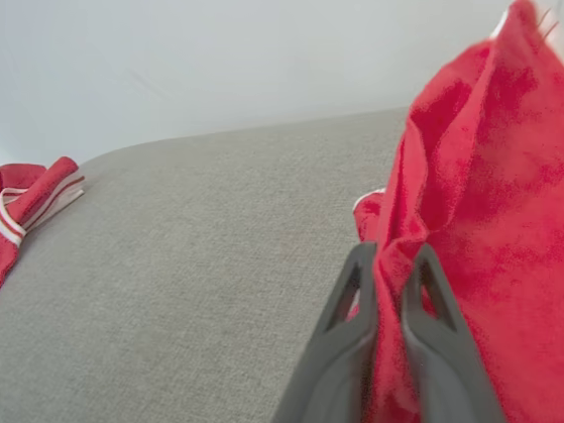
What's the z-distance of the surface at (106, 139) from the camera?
38 inches
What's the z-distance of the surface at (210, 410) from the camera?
9 inches
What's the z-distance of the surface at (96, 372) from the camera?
11 inches
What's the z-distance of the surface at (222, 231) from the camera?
13 inches
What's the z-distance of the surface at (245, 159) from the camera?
17 inches
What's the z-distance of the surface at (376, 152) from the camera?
13 inches
